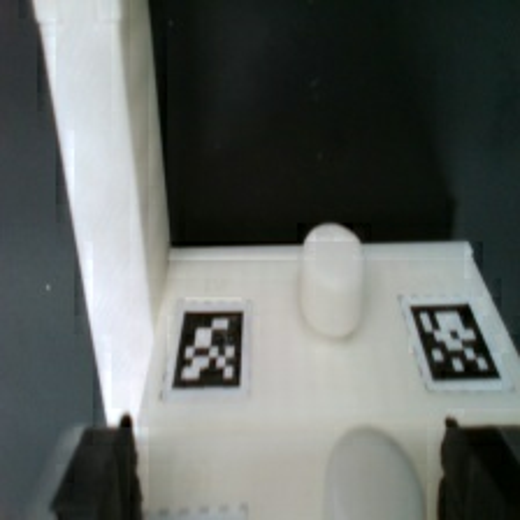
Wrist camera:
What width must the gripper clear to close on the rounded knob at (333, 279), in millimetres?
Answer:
20
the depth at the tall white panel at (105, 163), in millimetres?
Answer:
99
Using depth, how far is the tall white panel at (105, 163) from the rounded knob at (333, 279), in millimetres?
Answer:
68
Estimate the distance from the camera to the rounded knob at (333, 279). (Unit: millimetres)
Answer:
112
